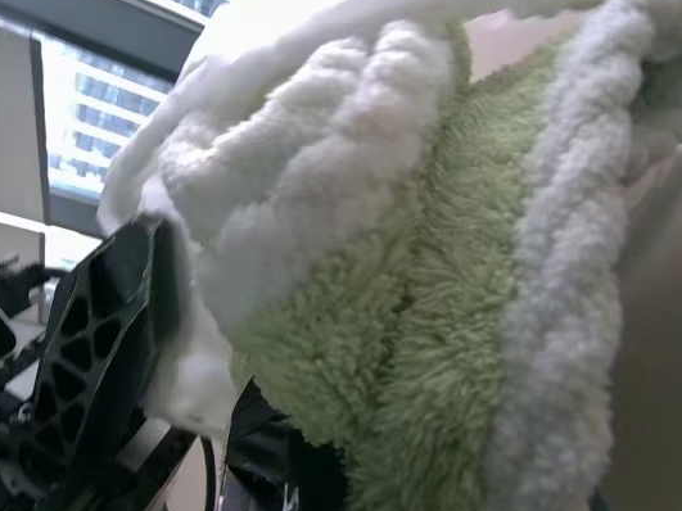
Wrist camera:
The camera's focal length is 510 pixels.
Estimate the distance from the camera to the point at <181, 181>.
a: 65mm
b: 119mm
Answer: a
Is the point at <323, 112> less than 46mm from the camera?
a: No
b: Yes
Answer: a
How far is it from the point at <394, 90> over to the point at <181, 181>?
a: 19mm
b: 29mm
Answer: b
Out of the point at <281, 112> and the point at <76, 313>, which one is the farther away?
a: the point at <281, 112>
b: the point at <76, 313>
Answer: b
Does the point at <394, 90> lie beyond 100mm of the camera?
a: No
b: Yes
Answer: a
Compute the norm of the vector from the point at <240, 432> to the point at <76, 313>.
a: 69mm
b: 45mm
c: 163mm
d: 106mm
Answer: a
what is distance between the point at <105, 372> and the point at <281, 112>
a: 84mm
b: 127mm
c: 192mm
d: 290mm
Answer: a
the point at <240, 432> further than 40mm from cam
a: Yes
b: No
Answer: a
